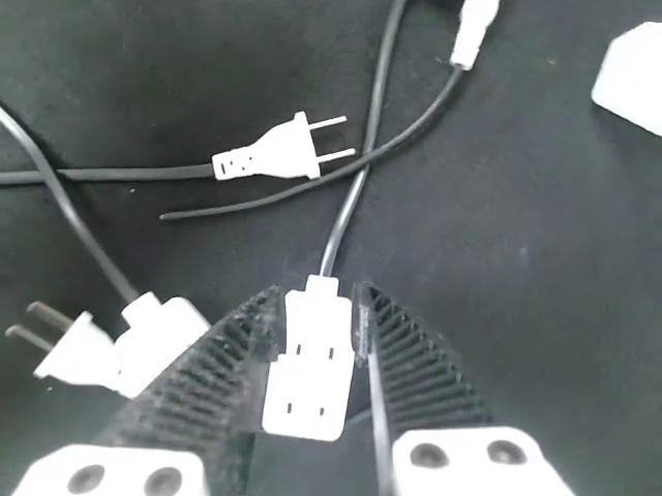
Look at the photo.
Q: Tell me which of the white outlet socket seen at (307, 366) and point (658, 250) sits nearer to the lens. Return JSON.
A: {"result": "white outlet socket seen at (307, 366)"}
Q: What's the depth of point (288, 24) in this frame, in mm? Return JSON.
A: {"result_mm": 184}
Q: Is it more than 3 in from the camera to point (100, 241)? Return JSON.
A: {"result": true}
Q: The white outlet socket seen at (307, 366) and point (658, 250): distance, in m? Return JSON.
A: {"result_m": 0.16}
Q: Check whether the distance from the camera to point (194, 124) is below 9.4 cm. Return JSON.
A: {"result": false}
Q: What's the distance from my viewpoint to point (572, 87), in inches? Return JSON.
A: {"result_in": 8}
